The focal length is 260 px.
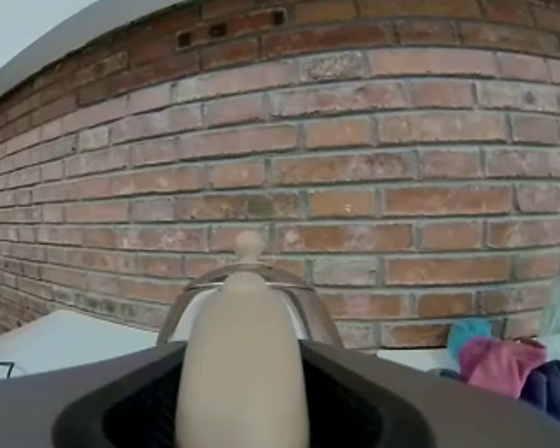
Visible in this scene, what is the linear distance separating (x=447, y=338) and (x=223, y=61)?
2.196ft

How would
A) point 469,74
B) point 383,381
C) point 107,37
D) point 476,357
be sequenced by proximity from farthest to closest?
point 107,37 → point 469,74 → point 476,357 → point 383,381

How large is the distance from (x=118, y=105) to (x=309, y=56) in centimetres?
43.3

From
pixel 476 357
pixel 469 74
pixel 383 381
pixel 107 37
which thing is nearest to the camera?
pixel 383 381

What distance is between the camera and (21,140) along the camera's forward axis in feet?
1.902

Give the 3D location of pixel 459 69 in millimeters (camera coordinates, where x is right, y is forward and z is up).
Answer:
(321, 374, 263)

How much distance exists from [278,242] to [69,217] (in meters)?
0.555

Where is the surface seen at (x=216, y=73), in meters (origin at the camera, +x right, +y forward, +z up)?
(-0.119, 0.448, 0.292)

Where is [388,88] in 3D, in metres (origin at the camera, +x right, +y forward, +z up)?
(0.189, 0.402, 0.227)

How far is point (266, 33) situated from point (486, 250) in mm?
559

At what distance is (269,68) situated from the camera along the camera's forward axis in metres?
0.431

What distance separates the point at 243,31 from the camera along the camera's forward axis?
429mm

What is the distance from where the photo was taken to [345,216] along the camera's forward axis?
0.441 meters

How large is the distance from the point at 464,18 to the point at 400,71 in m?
0.184

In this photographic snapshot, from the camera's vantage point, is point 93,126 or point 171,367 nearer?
point 171,367

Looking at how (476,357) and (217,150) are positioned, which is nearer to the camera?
(476,357)

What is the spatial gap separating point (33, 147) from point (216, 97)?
2.063ft

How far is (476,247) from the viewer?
40.7 centimetres

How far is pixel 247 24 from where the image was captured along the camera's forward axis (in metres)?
0.425

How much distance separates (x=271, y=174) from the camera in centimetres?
45.4

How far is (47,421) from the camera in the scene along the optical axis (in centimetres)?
3.2

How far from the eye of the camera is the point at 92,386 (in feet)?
0.156

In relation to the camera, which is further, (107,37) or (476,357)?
(107,37)
